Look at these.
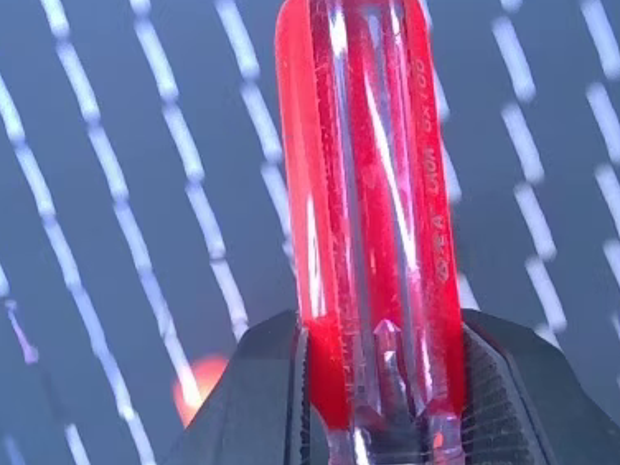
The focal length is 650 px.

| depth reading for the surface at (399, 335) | 87 millimeters |
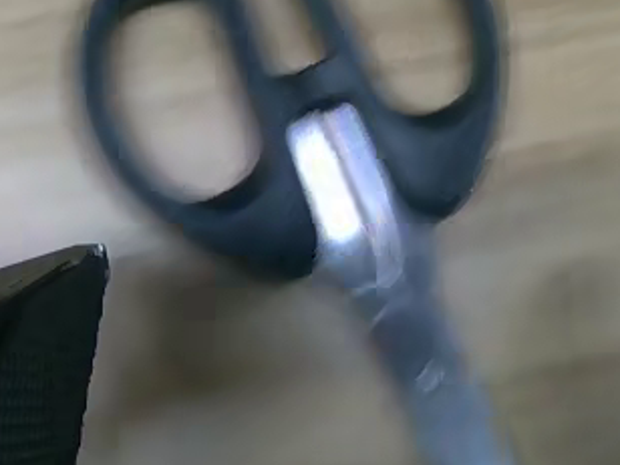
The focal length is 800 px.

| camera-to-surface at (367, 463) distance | 115 millimeters |
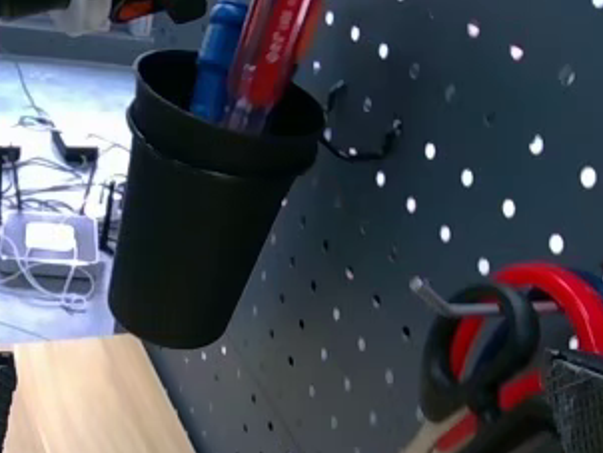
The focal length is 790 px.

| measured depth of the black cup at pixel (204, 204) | 301 millimeters |
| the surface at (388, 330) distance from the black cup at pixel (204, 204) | 91 millimeters |
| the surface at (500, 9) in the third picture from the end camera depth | 149 millimeters |
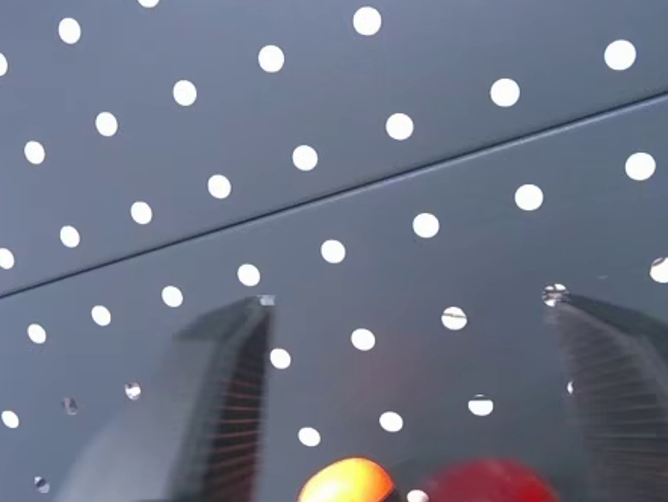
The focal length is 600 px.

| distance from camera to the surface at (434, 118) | 151 millimeters |
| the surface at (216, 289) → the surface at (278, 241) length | 25 millimeters |
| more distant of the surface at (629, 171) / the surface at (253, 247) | The surface at (253, 247) |
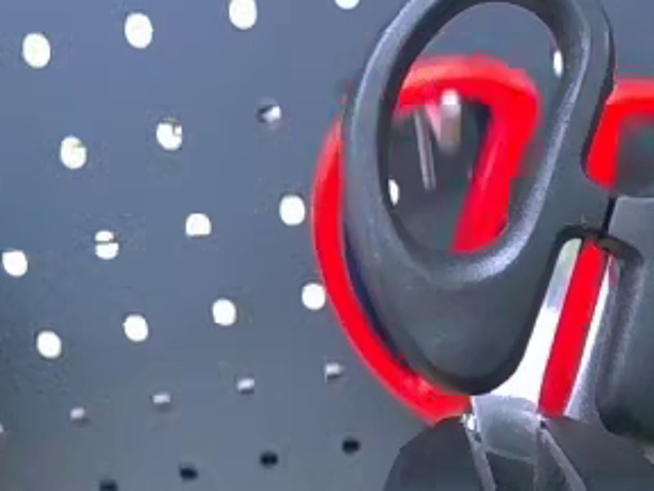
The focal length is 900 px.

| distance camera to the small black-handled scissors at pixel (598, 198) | 102 millimeters |
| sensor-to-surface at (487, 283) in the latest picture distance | 101 millimeters |
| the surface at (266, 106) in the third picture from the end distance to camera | 301 millimeters |
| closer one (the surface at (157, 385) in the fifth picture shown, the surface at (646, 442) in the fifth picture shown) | The surface at (646, 442) in the fifth picture shown |
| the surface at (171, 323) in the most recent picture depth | 229 millimeters |
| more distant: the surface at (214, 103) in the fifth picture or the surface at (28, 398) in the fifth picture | The surface at (28, 398) in the fifth picture |
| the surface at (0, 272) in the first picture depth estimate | 161 millimeters |
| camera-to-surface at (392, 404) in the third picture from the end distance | 323 millimeters |
